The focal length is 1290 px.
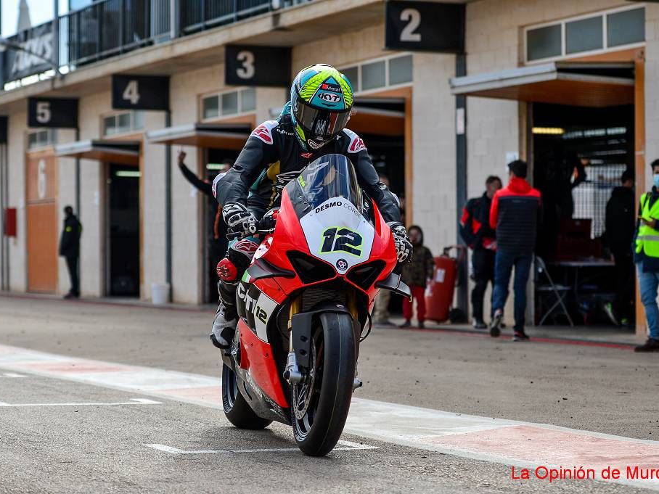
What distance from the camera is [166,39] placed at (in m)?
25.1

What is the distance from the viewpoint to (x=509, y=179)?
54.8 feet

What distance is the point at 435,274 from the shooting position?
17359mm

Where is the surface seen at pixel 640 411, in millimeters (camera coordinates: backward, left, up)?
(-8302, -1993, -1056)

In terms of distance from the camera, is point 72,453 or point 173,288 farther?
point 173,288

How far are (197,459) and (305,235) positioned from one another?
1228 millimetres

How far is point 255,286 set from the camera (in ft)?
21.0

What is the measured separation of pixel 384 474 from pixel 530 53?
1183 centimetres

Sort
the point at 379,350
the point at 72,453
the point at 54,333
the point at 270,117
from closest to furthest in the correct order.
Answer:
1. the point at 72,453
2. the point at 379,350
3. the point at 54,333
4. the point at 270,117

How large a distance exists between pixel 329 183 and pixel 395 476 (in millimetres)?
1437

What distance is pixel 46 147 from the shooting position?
30.8m

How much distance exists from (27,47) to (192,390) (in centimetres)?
2279

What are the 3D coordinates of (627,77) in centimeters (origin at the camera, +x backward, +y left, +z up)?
(-1518, -349, 198)

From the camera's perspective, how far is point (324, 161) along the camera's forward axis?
247 inches

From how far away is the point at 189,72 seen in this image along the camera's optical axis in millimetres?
24786

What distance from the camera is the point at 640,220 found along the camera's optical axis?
12813 mm

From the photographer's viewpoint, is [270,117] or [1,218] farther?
[1,218]

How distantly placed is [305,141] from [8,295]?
24626 mm

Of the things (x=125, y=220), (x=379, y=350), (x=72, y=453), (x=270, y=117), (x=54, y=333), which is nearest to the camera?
(x=72, y=453)

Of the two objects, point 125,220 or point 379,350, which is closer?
point 379,350

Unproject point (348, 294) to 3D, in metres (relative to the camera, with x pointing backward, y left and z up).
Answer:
(-6.15, -0.09, -0.22)

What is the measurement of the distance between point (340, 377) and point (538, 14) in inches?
462

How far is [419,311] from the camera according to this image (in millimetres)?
16841
